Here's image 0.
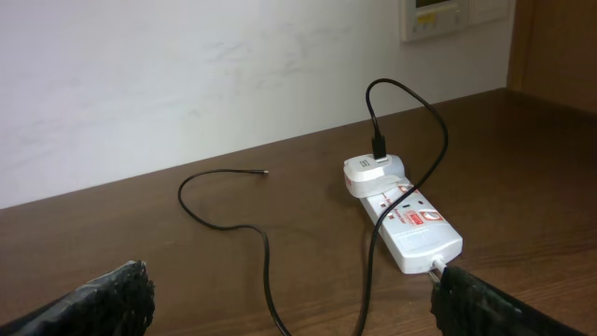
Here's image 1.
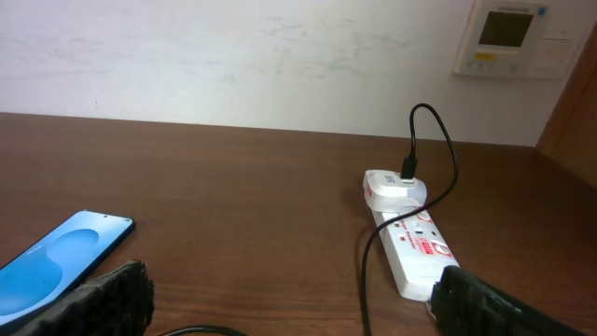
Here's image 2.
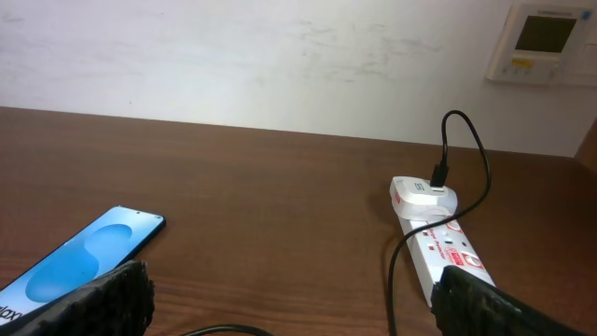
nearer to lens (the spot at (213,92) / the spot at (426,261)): the spot at (426,261)
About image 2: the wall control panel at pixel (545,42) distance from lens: 0.51 m
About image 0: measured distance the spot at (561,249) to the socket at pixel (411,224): 0.14 m
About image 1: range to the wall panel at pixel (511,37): 0.53 m
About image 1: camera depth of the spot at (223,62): 0.55 m
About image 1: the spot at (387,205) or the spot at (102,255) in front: the spot at (102,255)
